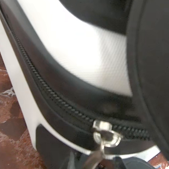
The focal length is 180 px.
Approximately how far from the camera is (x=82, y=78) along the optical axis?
0.253ft

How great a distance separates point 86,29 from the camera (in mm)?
65

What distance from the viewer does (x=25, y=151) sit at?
0.179 meters

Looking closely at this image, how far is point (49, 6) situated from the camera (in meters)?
0.078

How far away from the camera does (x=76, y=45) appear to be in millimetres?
72

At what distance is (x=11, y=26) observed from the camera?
120 mm

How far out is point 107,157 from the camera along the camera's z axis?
9.8 centimetres

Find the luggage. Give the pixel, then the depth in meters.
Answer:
(81, 46), 0.070 meters

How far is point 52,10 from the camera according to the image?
0.251ft
